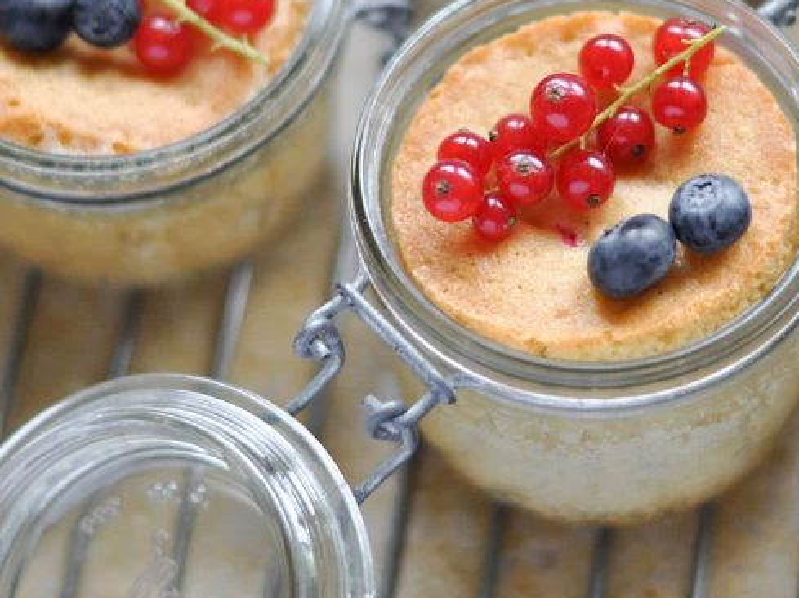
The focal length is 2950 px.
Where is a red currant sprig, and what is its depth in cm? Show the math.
Pixel: (571, 133)
Endpoints: (433, 214), (724, 28)
Size in the image = √((724 − 433)² + (214 − 28)²) = 345 px
Real size ≈ 6.3 cm
Distance = focal length × real size / size in the image = 2950 × 6.3 / 345 = 53.9 cm
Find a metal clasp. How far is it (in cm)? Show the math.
Pixel: (376, 409)
Endpoints: (329, 301), (412, 456)
Size in the image = √((412 − 329)² + (456 − 301)²) = 176 px
Real size ≈ 3.2 cm
Distance = focal length × real size / size in the image = 2950 × 3.2 / 176 = 53.6 cm
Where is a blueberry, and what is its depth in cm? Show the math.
Pixel: (631, 255)
Endpoints: (593, 283), (670, 227)
Size in the image = √((670 − 593)² + (283 − 227)²) = 95 px
Real size ≈ 1.7 cm
Distance = focal length × real size / size in the image = 2950 × 1.7 / 95 = 52.8 cm
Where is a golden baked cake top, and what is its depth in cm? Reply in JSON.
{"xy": [561, 234], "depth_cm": 54.7}
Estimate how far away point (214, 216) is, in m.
0.598
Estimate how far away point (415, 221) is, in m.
0.551
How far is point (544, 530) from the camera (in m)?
0.593
